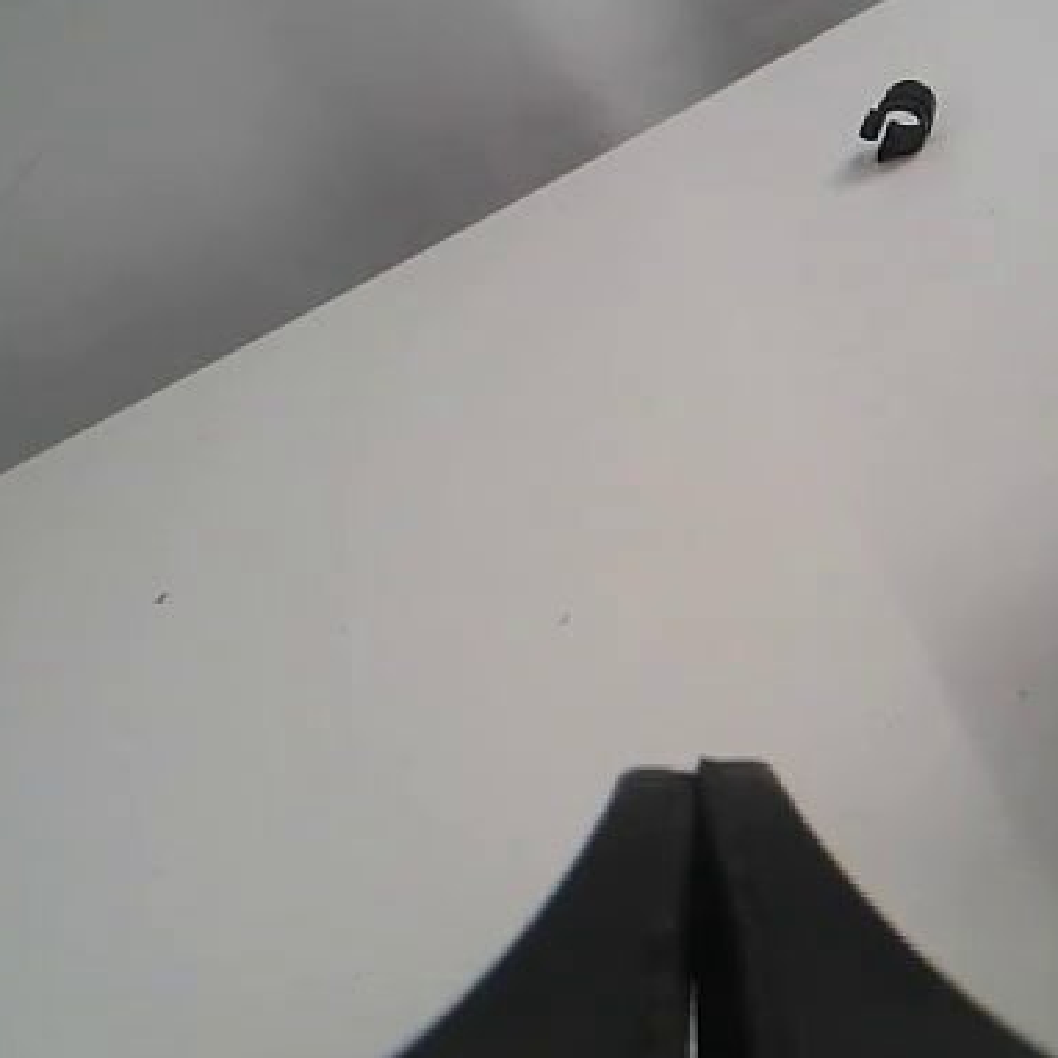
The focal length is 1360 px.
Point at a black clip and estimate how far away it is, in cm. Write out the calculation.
Pixel: (901, 120)
Edge pixels: (882, 142), (933, 91)
Size in pixels = √((933 - 882)² + (142 - 91)²) = 72 px
True size ≈ 2.6 cm
Depth = focal length × true size / size in pixels = 1360 × 2.6 / 72 = 49.1 cm
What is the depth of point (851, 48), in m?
0.601
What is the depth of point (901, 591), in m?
0.355
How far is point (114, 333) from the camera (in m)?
0.678
